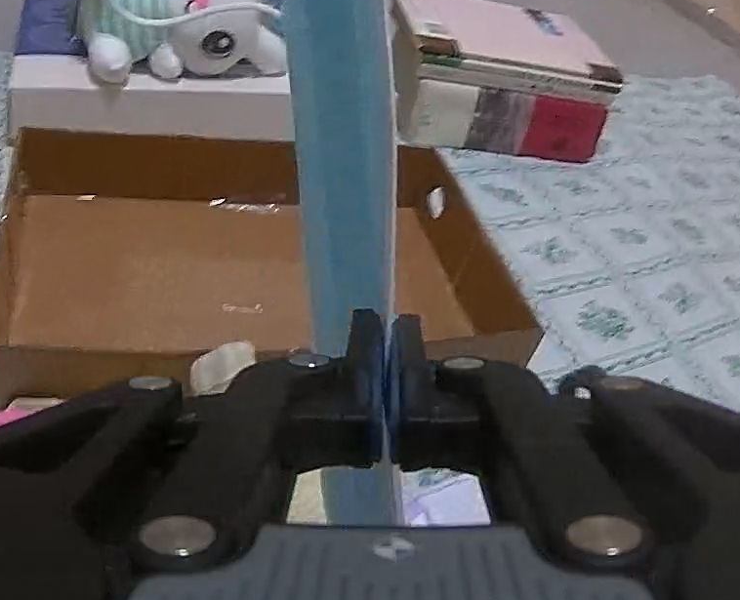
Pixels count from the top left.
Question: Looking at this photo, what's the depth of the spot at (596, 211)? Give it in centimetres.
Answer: 69.6

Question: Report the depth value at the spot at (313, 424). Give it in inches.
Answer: 4.0

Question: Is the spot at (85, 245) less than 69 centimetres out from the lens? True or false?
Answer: True

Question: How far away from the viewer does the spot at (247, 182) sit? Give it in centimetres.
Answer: 56.5

